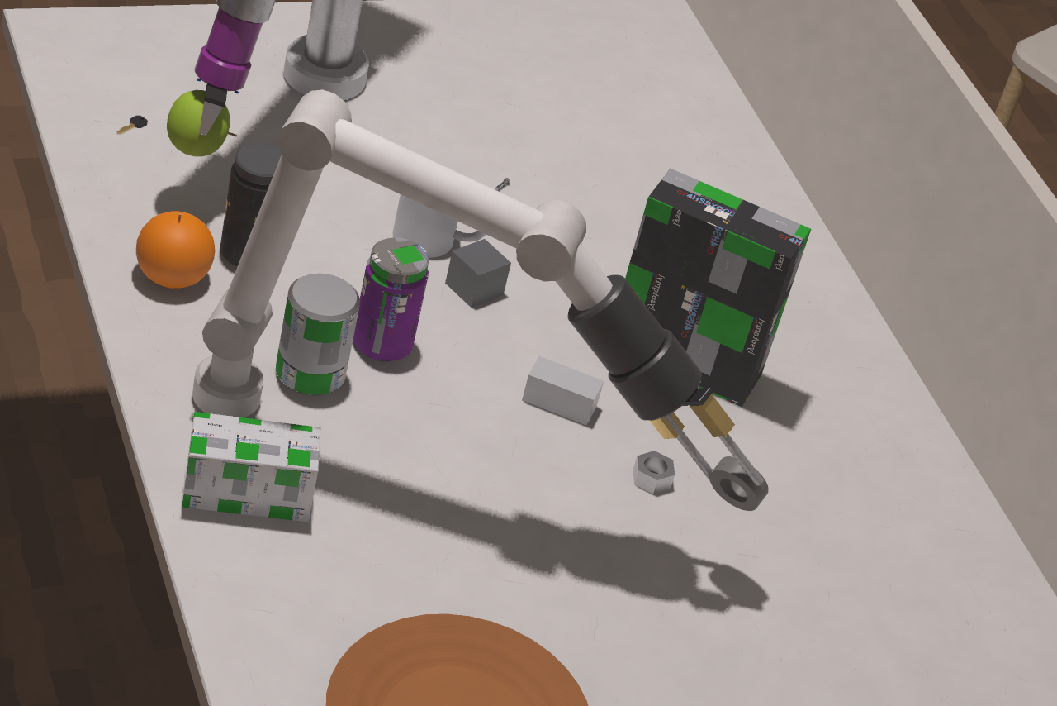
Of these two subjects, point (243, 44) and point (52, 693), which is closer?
point (243, 44)

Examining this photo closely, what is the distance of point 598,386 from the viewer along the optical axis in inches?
102.73

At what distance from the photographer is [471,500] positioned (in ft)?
8.19

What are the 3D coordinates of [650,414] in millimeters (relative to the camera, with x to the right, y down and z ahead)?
(116, 58, 2351)

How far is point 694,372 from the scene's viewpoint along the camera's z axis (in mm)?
2352

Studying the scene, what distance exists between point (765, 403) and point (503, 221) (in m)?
0.53

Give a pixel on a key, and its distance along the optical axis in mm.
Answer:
(134, 123), 2850 mm

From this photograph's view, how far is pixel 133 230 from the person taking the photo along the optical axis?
271.2 centimetres

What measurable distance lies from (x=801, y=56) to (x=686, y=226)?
0.49 metres

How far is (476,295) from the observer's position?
271.6cm

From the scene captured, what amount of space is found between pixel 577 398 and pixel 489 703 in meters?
0.42

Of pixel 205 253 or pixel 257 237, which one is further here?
pixel 205 253

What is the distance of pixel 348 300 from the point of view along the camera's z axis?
2522 mm

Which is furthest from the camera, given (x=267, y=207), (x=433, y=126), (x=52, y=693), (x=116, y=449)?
(x=116, y=449)

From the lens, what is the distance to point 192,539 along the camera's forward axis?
238.4 centimetres

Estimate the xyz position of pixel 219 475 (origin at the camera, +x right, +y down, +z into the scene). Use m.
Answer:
(-0.298, 0.118, 2.385)

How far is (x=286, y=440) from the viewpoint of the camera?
7.897ft

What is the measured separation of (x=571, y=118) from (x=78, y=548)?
3.010 feet
